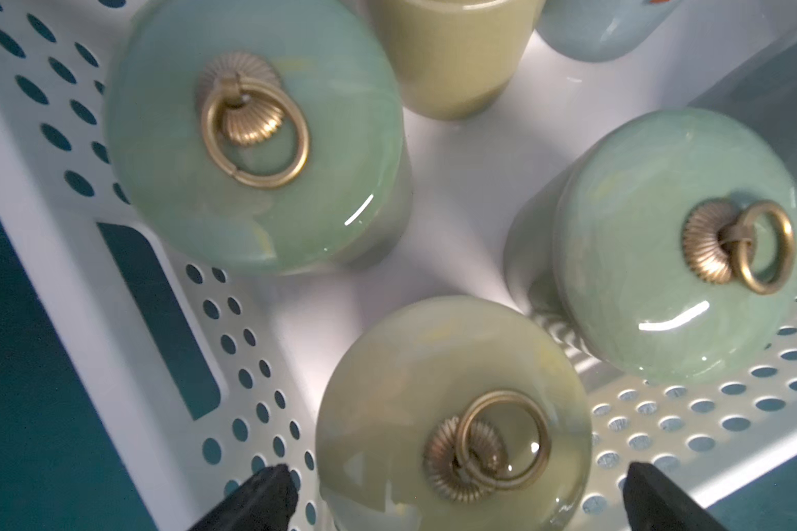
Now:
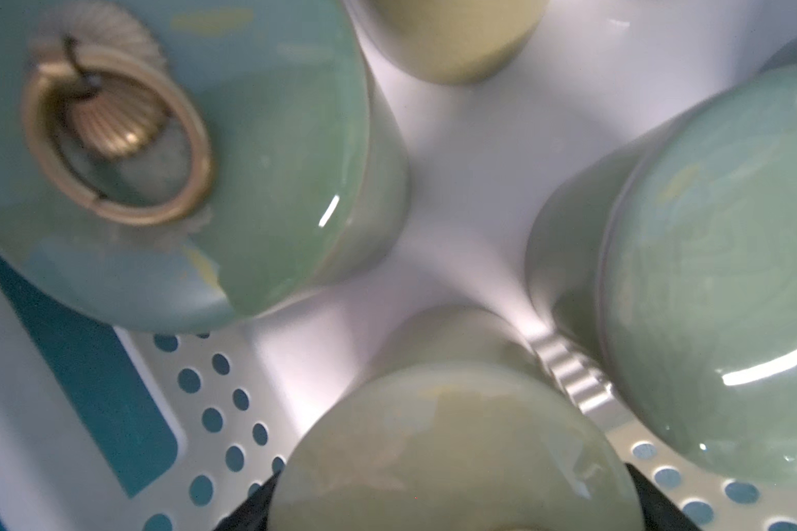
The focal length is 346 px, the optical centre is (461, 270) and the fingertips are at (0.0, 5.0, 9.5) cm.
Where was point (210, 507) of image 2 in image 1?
[247, 444]
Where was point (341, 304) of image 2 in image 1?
[350, 294]
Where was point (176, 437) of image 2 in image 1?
[219, 385]
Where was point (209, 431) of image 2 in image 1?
[244, 386]
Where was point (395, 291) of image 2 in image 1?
[396, 283]
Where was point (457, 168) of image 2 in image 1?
[449, 184]
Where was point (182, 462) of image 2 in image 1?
[225, 404]
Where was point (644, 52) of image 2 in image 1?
[592, 102]
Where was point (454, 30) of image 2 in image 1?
[452, 80]
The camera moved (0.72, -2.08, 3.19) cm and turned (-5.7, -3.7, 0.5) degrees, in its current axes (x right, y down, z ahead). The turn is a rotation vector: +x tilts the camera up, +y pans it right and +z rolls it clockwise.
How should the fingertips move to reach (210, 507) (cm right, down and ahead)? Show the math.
Match in image 1: (247, 444)
Lens distortion: small
With the camera's turn undone = (247, 444) rotated by (5.7, 3.7, -0.5) degrees = (286, 399)
Parallax in y = 399 - 507 = -108 px
Pixels from centre = 399 - 270 = 129 px
Depth = (focal length · move down - pixels from centre · move ahead) / parallax = (346 · (-2.08) - 129 · 3.19) / (-108) = (-719.68 - 411.51) / (-108) = -1131.19 / (-108) = 10.5 cm
Right of the camera ≈ -7.6 cm
Down from the camera ≈ 6.7 cm
Offset = (right, down, depth) - fingertips = (-7.6, 6.7, 10.5) - (0.0, 5.0, 9.5) = (-7.6, 1.7, 1.0) cm
Between the fingers? no
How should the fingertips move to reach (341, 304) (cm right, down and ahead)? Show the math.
Match in image 1: (350, 294)
Lens distortion: small
With the camera's turn undone = (350, 294) rotated by (5.7, 3.7, -0.5) degrees = (374, 260)
Parallax in y = 260 - 304 = -44 px
Pixels from centre = 260 - 270 = -10 px
Depth = (focal length · move down - pixels from centre · move ahead) / parallax = (346 · (-2.08) - (-10) · 3.19) / (-44) = (-719.68 - (-31.9)) / (-44) = -687.78 / (-44) = 15.6 cm
Right of the camera = (x - centre x) · depth / focal length = (341 - 461) · 15.6 / 346 = -5.4 cm
Down from the camera = (y - centre y) · depth / focal length = (304 - 270) · 15.6 / 346 = 1.5 cm
Offset = (right, down, depth) - fingertips = (-5.4, 1.5, 15.6) - (0.0, 5.0, 9.5) = (-5.4, -3.5, 6.1) cm
Between the fingers? no
